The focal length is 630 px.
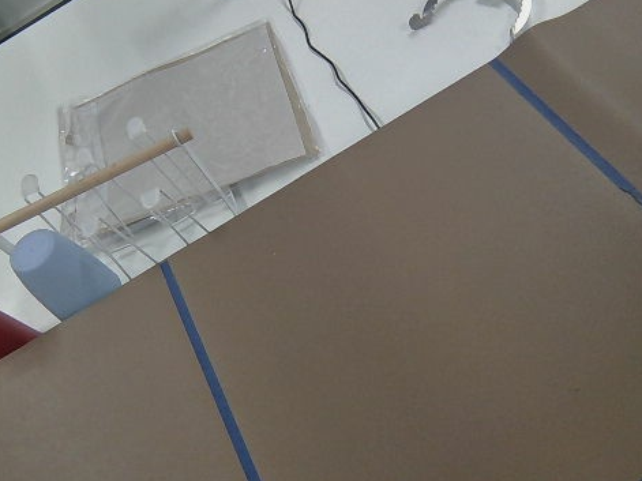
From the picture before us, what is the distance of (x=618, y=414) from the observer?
470 mm

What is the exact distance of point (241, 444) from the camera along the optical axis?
54.0 centimetres

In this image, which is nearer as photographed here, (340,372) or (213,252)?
(340,372)

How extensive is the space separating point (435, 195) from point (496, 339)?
6.09 inches

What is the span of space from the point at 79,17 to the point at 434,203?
2.592 ft

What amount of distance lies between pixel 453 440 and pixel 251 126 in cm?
50.7

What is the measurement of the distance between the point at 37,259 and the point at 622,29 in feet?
2.042

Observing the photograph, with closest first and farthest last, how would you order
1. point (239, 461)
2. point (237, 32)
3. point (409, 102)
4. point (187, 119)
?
point (239, 461)
point (409, 102)
point (187, 119)
point (237, 32)

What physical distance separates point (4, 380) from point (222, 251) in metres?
0.259

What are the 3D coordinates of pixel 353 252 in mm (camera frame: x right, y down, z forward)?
(31, 12, 600)

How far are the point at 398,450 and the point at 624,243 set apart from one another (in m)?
0.255

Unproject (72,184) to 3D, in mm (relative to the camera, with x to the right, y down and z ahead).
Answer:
(-255, -57, 654)

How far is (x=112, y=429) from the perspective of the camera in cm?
58.1

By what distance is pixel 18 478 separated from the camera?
584 mm

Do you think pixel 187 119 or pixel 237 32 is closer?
pixel 187 119

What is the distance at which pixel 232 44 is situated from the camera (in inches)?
36.90

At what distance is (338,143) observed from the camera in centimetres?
80.1

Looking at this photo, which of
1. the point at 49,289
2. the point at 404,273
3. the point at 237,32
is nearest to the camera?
the point at 404,273

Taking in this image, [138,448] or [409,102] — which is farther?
[409,102]

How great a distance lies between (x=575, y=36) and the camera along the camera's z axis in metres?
0.649

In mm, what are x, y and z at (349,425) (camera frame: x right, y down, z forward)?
(24, 154, 522)

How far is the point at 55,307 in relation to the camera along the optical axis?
649 mm

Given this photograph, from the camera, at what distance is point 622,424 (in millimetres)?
466
